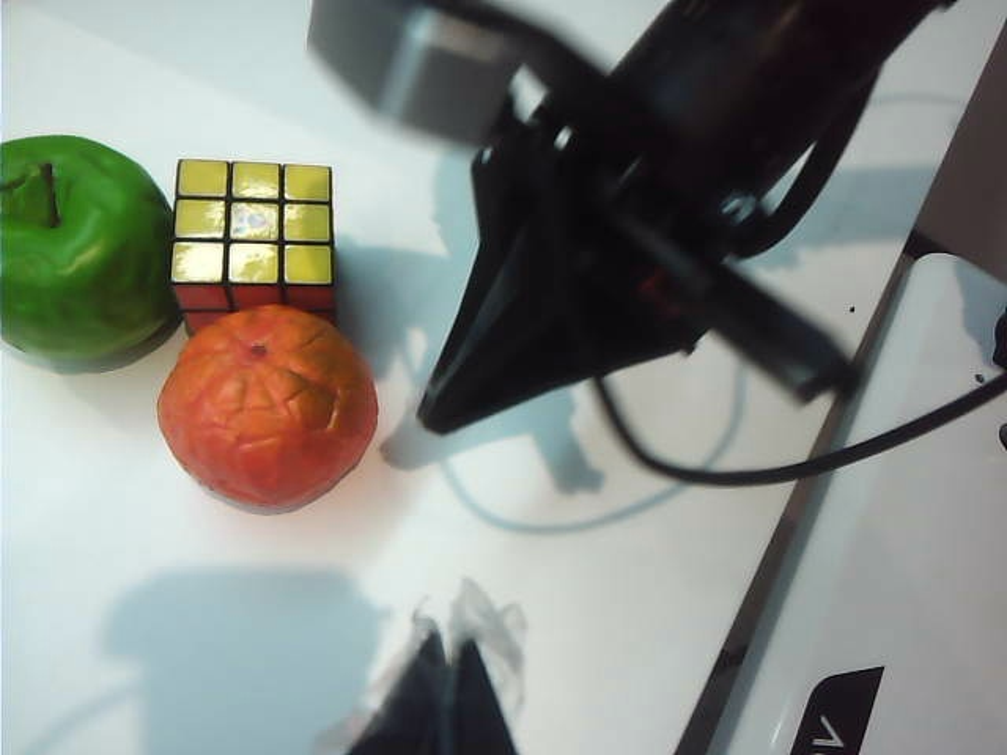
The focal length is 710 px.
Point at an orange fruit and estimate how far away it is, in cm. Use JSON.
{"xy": [268, 401], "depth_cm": 23.3}
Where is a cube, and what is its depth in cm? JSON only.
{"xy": [254, 244], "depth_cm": 26.7}
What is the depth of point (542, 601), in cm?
29.4
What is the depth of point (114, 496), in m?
0.276
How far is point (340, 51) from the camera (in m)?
0.146
